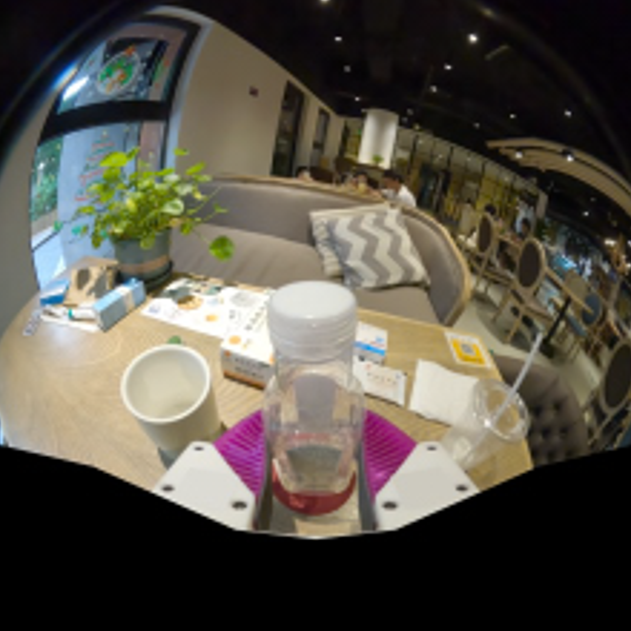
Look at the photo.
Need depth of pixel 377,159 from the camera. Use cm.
Approximately 387.1 cm.
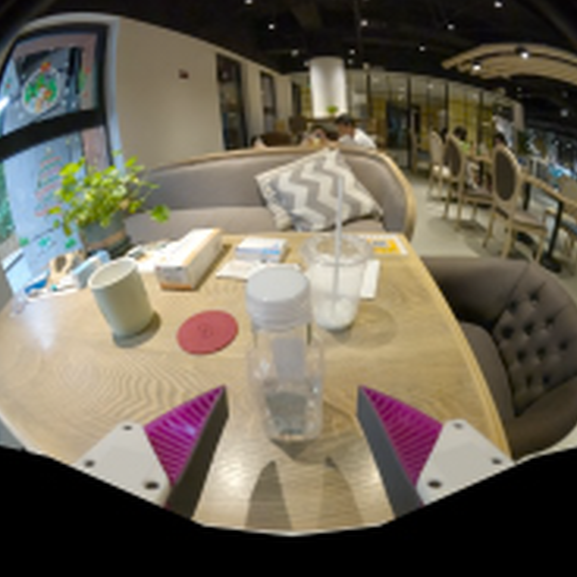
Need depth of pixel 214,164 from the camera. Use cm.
Approximately 145.6 cm.
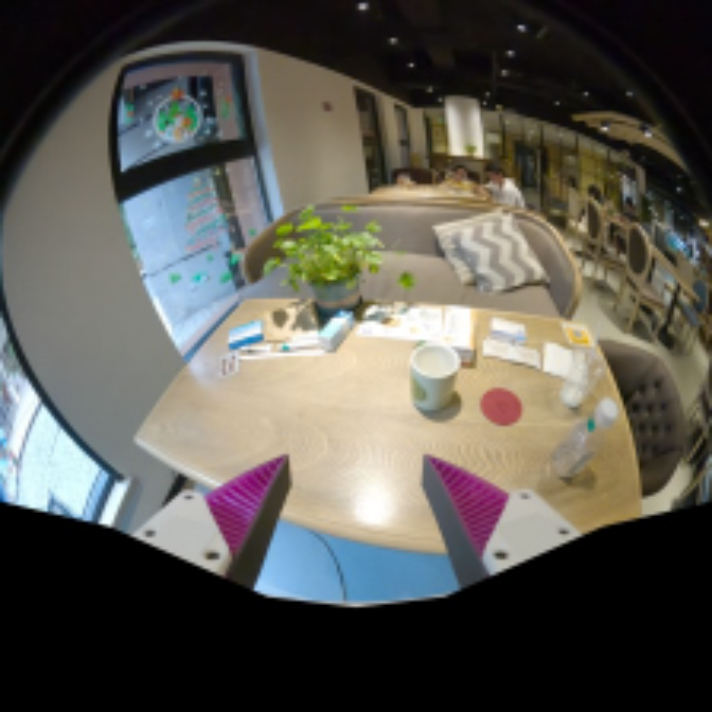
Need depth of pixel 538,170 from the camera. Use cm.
Approximately 383.3 cm.
